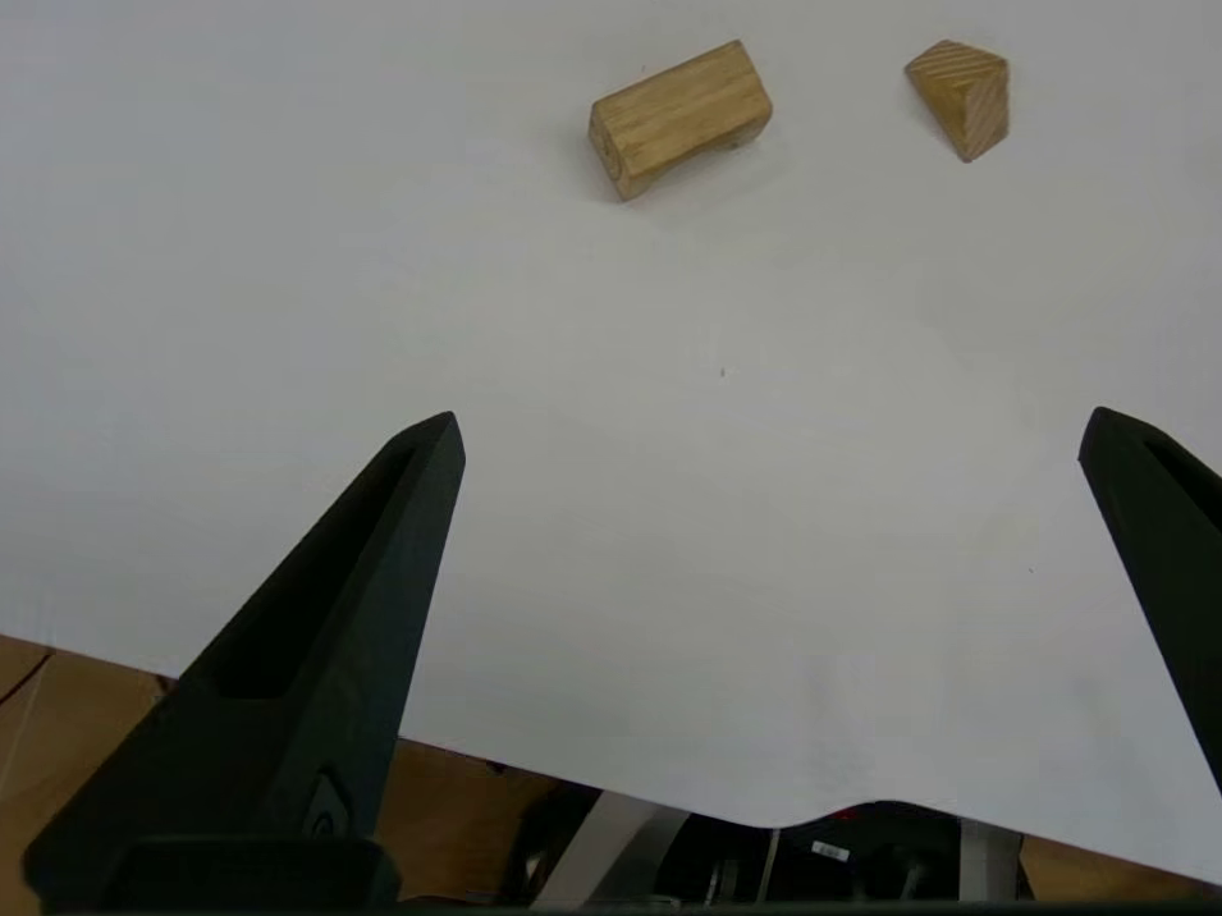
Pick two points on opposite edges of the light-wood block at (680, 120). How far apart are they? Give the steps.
Real size ≈ 3.0 cm
Edge pixels: (658, 74), (696, 152)
Size in the image = √((696 − 658)² + (152 − 74)²) = 87 px
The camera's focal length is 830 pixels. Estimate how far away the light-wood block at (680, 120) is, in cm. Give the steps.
Distance = focal length × real size / size in the image = 830 × 3.0 / 87 = 28.6 cm
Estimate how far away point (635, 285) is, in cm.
31.5
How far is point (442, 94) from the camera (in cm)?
30.0
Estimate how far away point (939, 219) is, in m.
0.341
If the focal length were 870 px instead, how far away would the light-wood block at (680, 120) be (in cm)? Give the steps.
Distance = focal length × real size / size in the image = 870 × 3.0 / 87 = 30.0 cm
